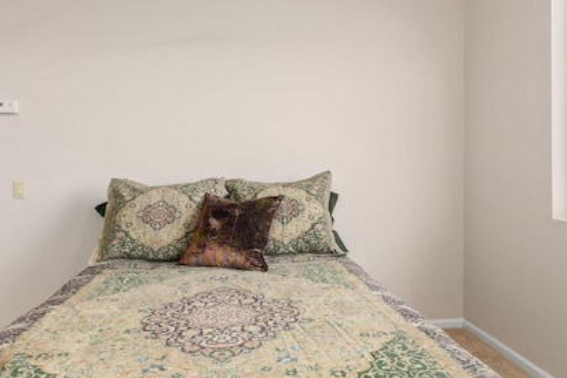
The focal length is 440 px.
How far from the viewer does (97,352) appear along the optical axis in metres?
1.13

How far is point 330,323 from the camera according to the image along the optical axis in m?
1.35

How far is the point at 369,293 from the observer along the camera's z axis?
5.48 ft

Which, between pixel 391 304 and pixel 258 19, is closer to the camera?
pixel 391 304

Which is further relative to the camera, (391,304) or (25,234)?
(25,234)

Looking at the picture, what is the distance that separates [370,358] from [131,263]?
141cm

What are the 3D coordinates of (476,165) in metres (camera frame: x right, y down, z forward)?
(1.25, -0.15, 2.90)

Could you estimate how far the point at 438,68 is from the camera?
9.78ft

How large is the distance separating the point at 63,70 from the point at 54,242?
1.05 m

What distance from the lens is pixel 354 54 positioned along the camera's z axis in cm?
289

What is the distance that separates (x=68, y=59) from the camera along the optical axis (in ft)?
8.62

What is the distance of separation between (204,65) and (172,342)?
1972 mm

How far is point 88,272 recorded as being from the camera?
6.45 feet

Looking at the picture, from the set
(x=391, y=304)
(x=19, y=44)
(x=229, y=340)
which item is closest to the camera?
(x=229, y=340)

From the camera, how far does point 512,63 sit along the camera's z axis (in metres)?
2.54

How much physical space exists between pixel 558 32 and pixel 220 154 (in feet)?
6.37

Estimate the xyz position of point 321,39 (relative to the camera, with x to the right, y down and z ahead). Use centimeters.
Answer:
(24, -97, 285)

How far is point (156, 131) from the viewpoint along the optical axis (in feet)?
8.89

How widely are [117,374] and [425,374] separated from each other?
27.7 inches

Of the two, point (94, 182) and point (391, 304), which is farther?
point (94, 182)

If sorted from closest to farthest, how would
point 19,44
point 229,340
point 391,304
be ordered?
point 229,340 < point 391,304 < point 19,44

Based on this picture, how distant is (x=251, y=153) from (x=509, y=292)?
174 cm

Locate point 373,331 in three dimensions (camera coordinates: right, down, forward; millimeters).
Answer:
(259, 413, 1287)
